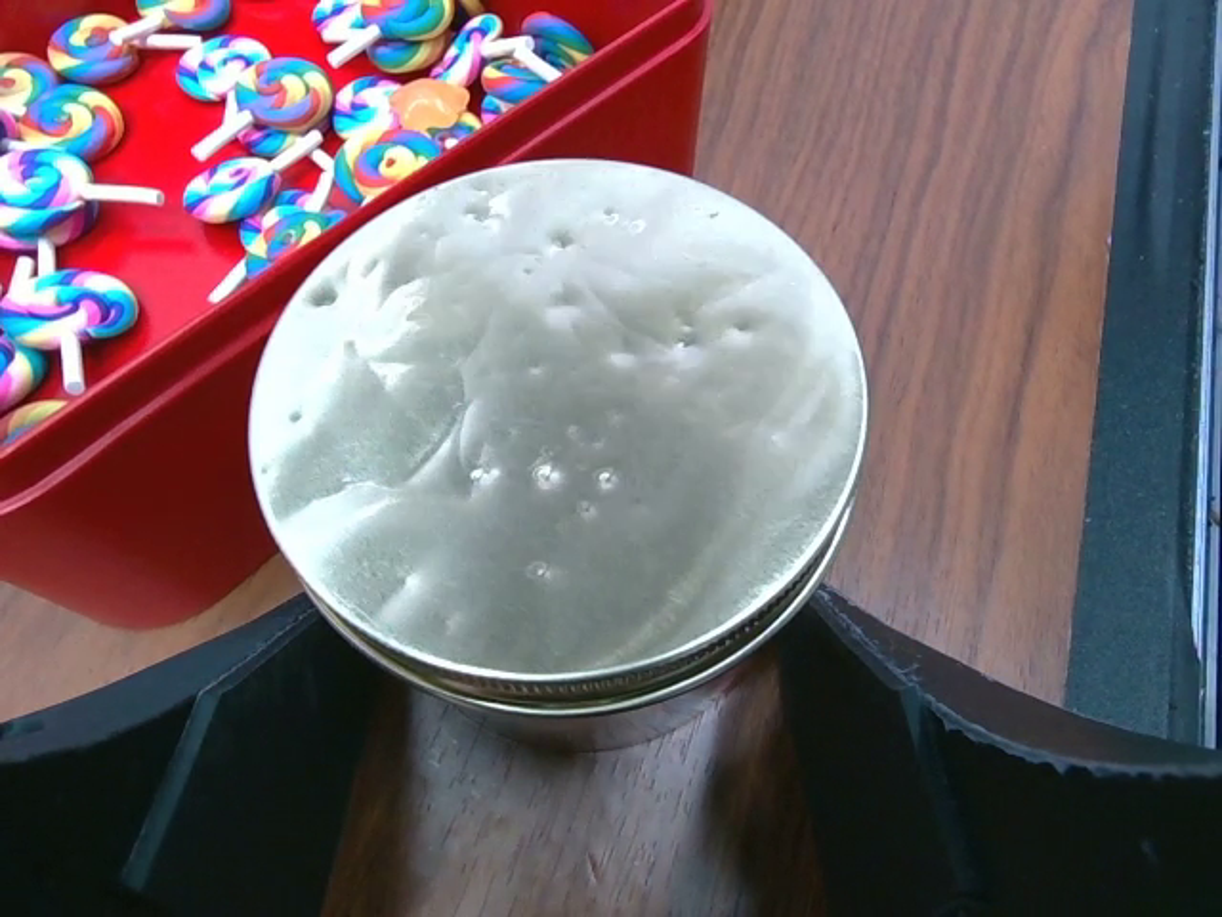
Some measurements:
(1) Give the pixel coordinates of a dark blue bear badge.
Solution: Not in frame
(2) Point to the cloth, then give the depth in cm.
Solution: Not in this picture
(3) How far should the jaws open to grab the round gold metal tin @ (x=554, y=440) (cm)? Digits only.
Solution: 7.8
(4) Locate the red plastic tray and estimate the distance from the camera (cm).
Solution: (x=134, y=545), 11.8 cm
